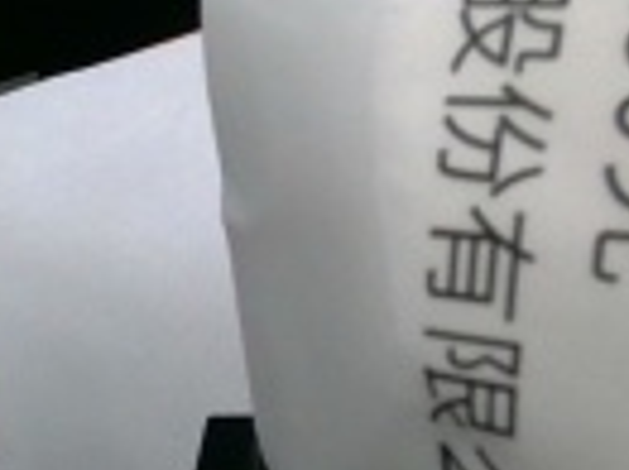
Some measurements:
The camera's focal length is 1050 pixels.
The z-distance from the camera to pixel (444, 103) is 6.0 cm.
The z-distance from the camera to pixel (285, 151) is 6.7 cm.
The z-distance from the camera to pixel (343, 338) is 6.7 cm.
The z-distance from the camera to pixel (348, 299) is 6.6 cm.
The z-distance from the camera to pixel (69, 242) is 32.9 cm.
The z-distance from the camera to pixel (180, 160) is 35.2 cm.
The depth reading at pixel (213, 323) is 28.7 cm.
